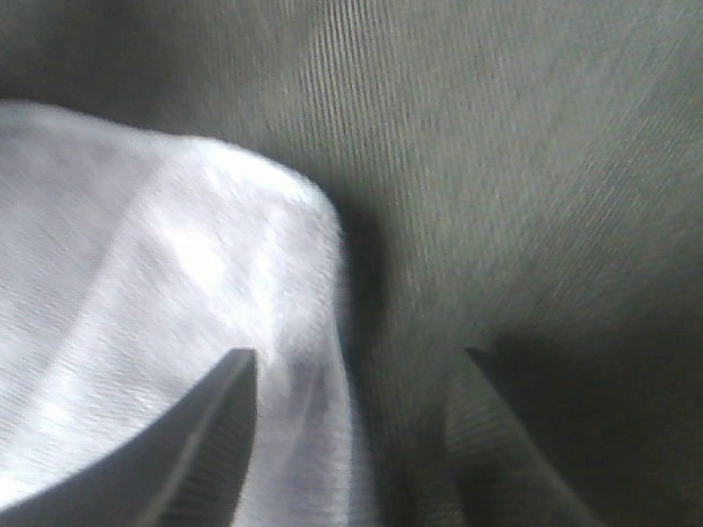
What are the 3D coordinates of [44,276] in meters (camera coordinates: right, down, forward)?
(-0.084, 0.003, 0.155)

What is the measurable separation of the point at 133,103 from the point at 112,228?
0.036 meters

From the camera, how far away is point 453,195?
5.36 inches

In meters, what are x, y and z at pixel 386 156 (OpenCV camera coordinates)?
(0.009, -0.027, 0.140)

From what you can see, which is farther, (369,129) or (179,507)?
(369,129)

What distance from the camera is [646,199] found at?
12.7cm

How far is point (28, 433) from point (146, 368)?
0.113ft

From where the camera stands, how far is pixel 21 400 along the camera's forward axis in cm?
14.8

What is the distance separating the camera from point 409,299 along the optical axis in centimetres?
13.6

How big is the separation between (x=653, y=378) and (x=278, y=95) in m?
0.112

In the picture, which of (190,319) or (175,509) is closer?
(175,509)

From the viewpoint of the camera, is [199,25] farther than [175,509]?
Yes

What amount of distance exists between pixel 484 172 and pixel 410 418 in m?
0.060

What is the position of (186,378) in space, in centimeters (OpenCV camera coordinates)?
(-4.1, 2.9, 14.2)

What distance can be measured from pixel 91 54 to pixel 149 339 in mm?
84

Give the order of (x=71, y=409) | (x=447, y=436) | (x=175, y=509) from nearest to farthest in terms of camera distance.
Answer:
(x=175, y=509), (x=447, y=436), (x=71, y=409)

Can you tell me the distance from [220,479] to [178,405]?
14 mm

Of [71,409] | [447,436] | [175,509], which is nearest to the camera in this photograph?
[175,509]

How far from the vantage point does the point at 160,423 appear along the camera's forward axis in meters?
0.086

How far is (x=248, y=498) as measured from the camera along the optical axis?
12.3cm

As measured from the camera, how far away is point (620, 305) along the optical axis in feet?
0.413

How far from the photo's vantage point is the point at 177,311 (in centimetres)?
14.6

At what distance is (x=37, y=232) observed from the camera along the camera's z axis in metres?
0.157
